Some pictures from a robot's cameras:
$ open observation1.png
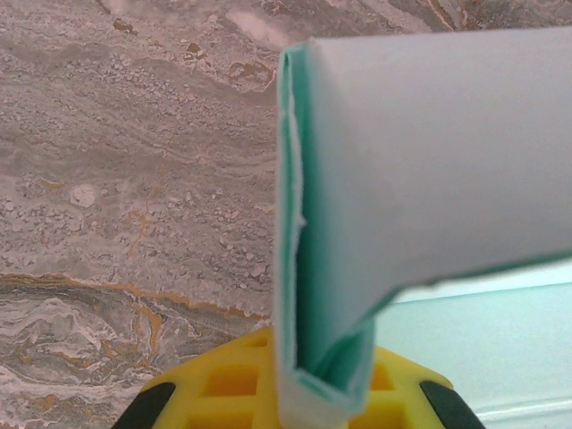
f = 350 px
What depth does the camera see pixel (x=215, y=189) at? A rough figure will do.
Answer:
16 centimetres
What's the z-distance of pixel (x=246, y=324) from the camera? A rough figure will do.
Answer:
15 centimetres
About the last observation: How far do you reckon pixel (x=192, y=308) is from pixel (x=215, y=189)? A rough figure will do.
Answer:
5 centimetres
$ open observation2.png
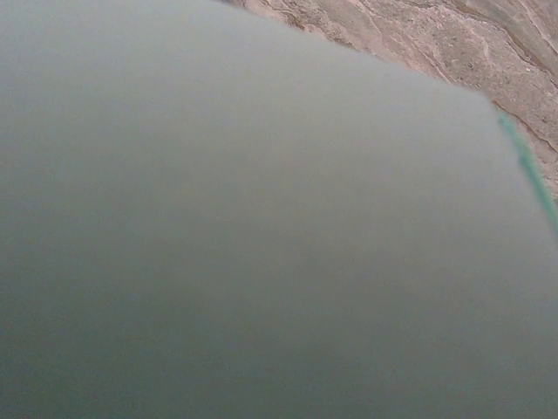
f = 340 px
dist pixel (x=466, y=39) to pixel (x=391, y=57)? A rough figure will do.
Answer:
7 centimetres
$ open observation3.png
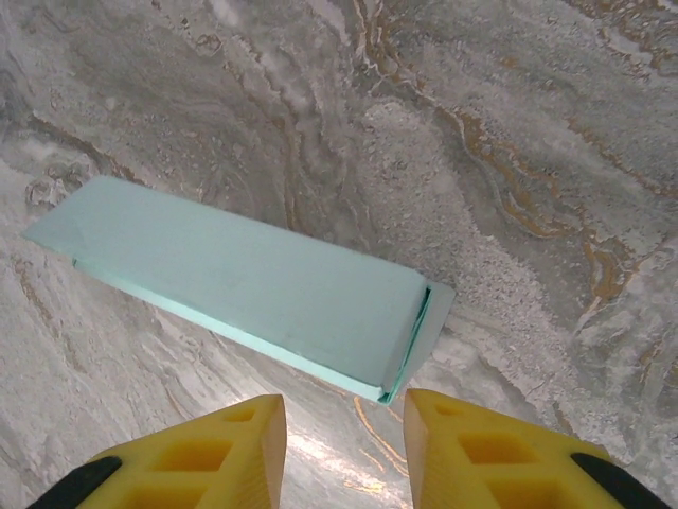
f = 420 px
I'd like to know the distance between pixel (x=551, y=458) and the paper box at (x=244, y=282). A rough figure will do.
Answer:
10 centimetres
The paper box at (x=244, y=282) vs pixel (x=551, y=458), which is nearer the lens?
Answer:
pixel (x=551, y=458)
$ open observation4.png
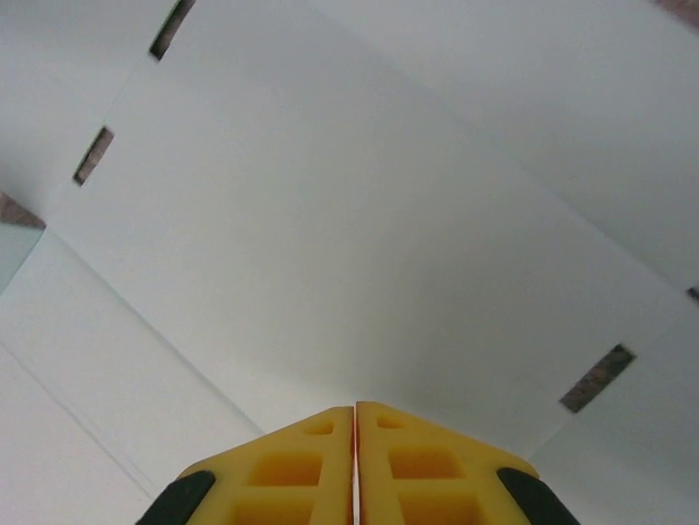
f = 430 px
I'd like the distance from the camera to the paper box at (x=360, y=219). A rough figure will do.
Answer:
12 centimetres
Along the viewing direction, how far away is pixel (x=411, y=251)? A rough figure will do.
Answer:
11 centimetres
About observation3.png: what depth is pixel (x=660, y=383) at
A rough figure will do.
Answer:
19 centimetres
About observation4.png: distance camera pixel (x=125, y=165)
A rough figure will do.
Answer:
13 centimetres
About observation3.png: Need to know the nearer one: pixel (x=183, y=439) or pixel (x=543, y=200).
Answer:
pixel (x=183, y=439)
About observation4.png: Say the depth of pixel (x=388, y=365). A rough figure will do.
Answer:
12 centimetres
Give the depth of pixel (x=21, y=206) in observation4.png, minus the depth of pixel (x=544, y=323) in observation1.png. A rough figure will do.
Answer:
2 centimetres
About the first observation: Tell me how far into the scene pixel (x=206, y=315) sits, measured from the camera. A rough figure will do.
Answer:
15 centimetres
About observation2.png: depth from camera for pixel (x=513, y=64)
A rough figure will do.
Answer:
26 centimetres
